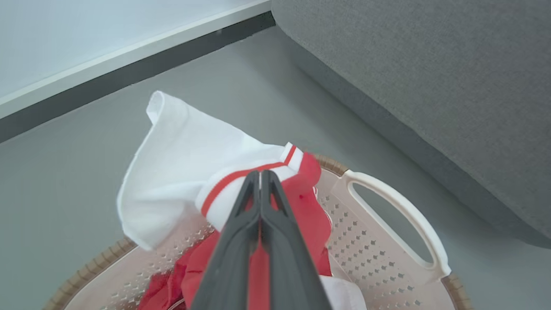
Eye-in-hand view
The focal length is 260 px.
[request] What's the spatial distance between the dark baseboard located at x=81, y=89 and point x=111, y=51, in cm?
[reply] Around 8.4 cm.
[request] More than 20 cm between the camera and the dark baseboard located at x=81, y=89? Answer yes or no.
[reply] Yes
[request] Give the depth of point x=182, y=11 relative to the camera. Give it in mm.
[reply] I'd estimate 451 mm.
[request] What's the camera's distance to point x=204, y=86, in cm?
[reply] Estimated at 48.7 cm.
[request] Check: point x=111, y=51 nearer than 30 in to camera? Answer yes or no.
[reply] Yes
